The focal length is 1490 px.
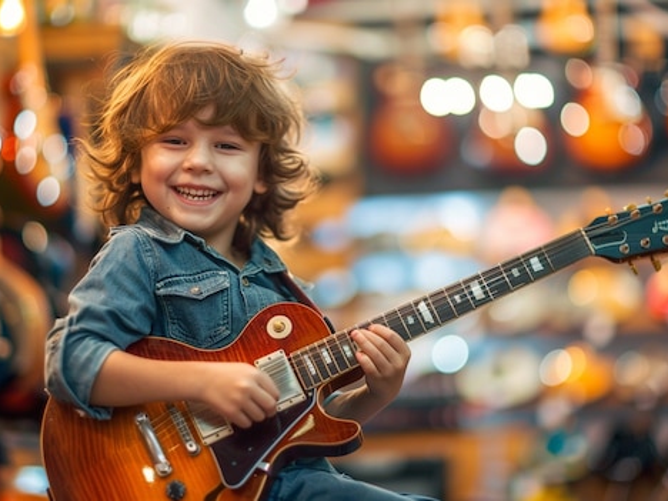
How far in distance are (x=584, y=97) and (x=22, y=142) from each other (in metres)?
4.91

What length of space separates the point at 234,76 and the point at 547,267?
0.67 metres

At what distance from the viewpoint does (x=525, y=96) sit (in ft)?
31.5

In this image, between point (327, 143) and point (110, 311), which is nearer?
point (110, 311)

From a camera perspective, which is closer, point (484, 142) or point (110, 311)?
point (110, 311)

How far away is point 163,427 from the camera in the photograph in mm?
2523

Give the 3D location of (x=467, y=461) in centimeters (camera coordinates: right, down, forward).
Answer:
(82, 130, 918)

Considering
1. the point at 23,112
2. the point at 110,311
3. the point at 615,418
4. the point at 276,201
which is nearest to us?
the point at 110,311

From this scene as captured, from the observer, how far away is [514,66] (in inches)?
376

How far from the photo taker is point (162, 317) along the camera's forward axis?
2589mm

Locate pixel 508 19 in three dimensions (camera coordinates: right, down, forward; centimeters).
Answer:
(112, -148, 957)

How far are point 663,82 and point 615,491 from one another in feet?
10.0

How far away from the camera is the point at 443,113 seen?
390 inches

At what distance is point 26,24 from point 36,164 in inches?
20.7

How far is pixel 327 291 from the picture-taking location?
9.70 meters

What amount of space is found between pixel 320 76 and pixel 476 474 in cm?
286

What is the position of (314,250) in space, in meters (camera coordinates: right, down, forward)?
(-0.13, 0.00, 9.85)

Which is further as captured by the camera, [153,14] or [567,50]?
[567,50]

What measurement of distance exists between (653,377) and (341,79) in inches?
115

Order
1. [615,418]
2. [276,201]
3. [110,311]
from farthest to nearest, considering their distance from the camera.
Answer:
1. [615,418]
2. [276,201]
3. [110,311]

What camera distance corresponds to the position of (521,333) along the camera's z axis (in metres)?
9.55

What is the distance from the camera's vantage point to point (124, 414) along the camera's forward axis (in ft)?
8.25

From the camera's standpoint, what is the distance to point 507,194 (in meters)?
9.58
